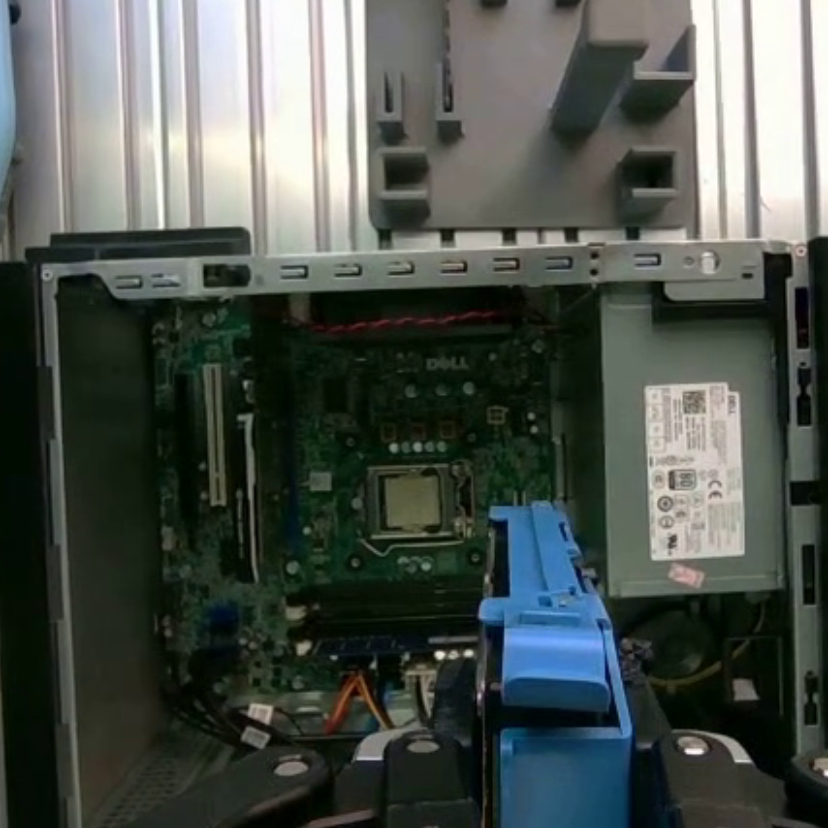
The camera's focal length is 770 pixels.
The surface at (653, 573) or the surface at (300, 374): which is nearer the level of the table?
the surface at (300, 374)

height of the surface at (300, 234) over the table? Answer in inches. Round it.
0 inches

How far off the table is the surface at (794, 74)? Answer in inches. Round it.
0 inches

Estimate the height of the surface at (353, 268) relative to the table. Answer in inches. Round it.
7 inches

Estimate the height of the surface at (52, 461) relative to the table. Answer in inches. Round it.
7 inches

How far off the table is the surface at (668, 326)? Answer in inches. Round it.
6 inches

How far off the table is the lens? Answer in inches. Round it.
19 inches

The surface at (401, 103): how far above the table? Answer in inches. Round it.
1 inch

